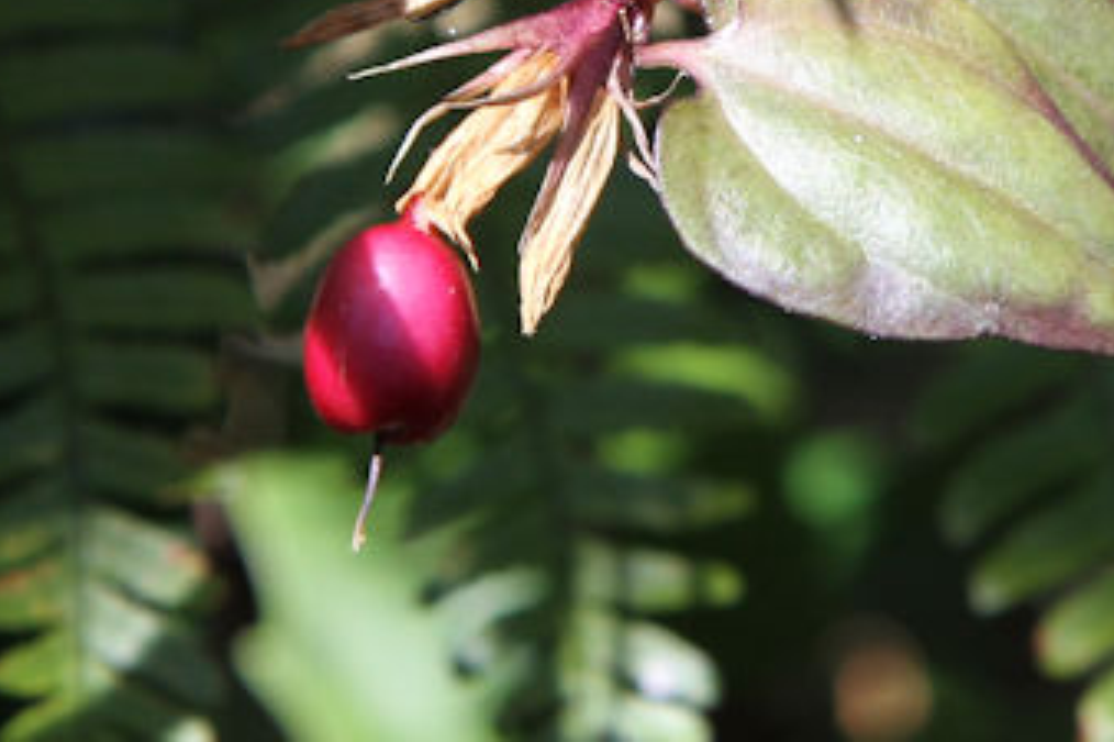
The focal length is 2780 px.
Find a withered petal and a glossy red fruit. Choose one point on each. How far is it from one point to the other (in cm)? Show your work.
Withered petal: pixel (565, 209), depth ~ 13.6 cm
Glossy red fruit: pixel (393, 334), depth ~ 13.1 cm
Gap across the image ~ 1.0 cm
Depth gap = 13.6 - 13.1 = 0.5 cm
Distance = sqrt(gap across the image**2 + depth gap**2) = sqrt(1.0**2 + 0.5**2) = 1.1 cm
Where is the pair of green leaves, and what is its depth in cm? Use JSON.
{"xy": [917, 84], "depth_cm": 13.4}
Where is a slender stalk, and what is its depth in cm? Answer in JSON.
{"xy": [370, 493], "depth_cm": 13.5}
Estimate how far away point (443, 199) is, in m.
0.14
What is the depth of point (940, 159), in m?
0.13
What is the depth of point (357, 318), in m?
0.13
